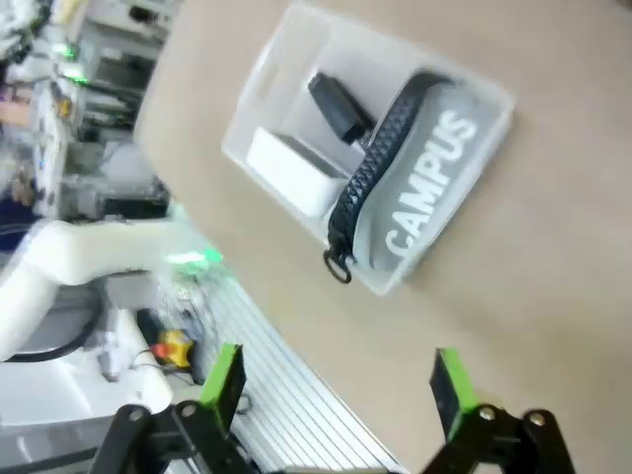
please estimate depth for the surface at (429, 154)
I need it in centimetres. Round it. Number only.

29

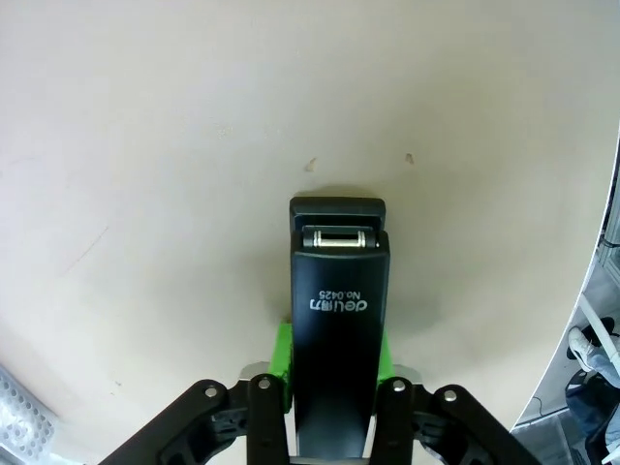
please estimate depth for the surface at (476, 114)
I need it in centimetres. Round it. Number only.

10

